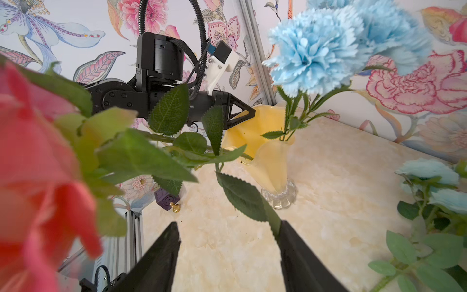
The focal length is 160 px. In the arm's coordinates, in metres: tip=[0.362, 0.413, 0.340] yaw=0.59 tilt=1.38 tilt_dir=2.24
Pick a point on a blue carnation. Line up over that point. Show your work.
Blue carnation: at (320, 58)
Where the gripper would land: below the image
Error right in the image ≈ 0.087 m
Error up in the image ≈ 0.087 m
Image right, in the arm's axes = (cos(yaw), sin(yaw)) = (cos(0.59), sin(0.59)) = (0.831, 0.556)
Image up, in the arm's axes = (-sin(yaw), cos(yaw)) = (-0.556, 0.831)
Move = error right × image right + error up × image up = 0.087 × (0.831, 0.556) + 0.087 × (-0.556, 0.831) = (0.024, 0.121) m
Target = tip + move = (0.362, 0.413) + (0.024, 0.121) = (0.386, 0.534) m
Distance to move = √(0.024² + 0.121²) = 0.123 m
Lined up before moving (within 0.02 m)? 0.123 ≥ 0.02, so no
